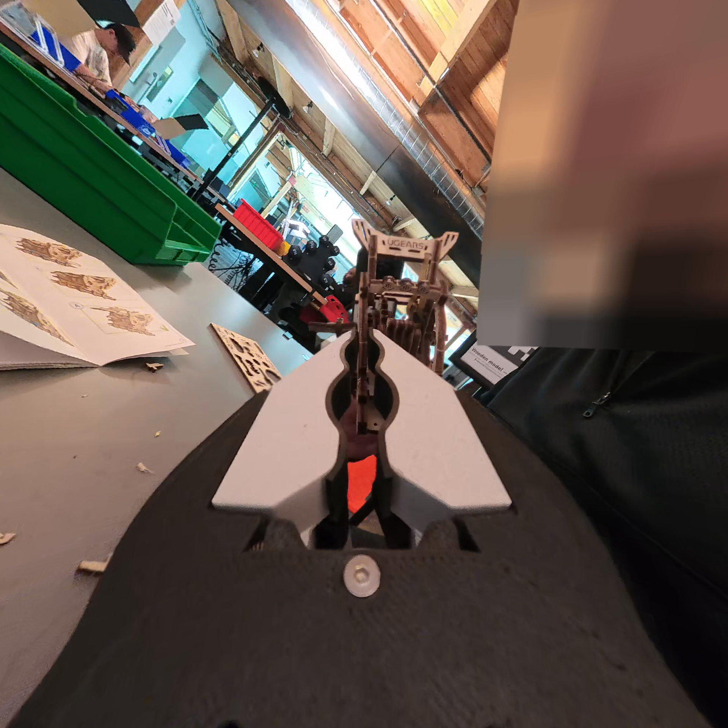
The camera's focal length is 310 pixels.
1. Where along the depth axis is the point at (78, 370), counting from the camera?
Estimated at 20.7 centimetres.
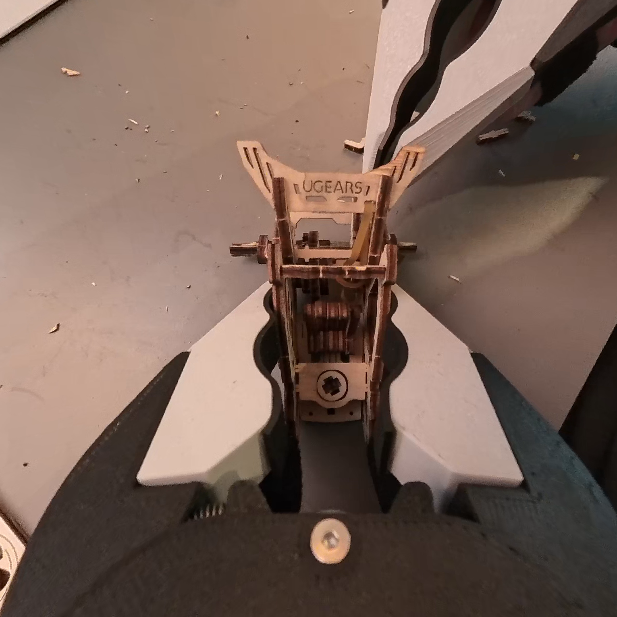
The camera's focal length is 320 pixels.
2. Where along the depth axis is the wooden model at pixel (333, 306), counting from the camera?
Estimated at 12.9 centimetres.
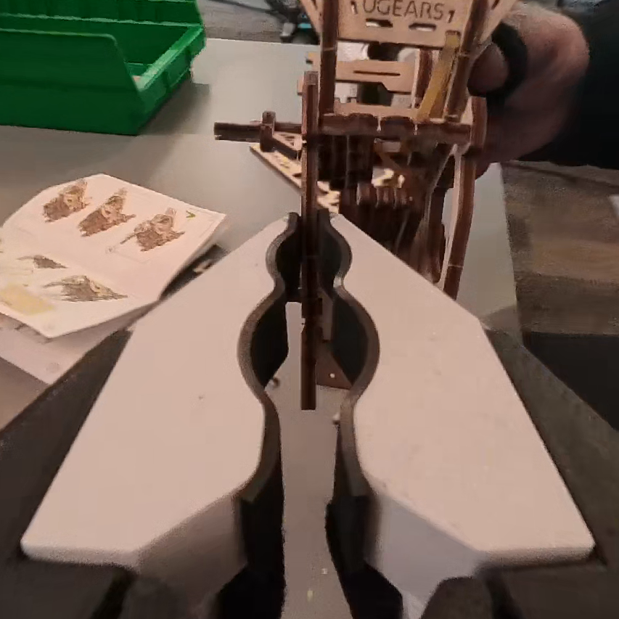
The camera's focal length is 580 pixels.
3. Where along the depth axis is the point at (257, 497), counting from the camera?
Estimated at 7.1 centimetres.
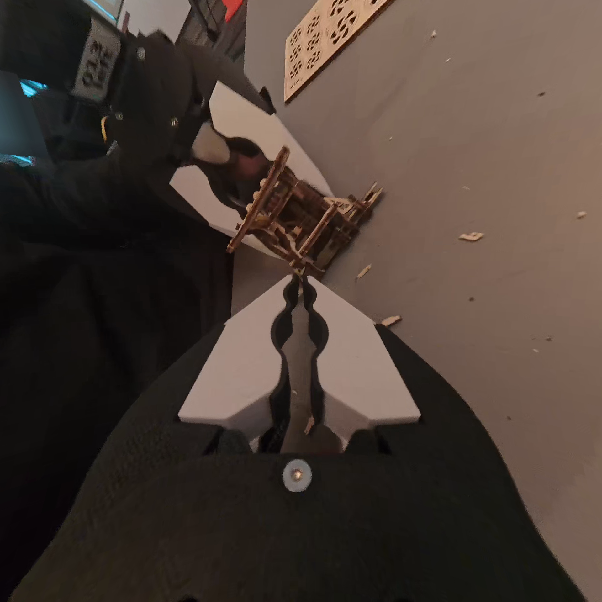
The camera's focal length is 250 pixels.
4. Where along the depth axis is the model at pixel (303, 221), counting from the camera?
Estimated at 16.6 centimetres.
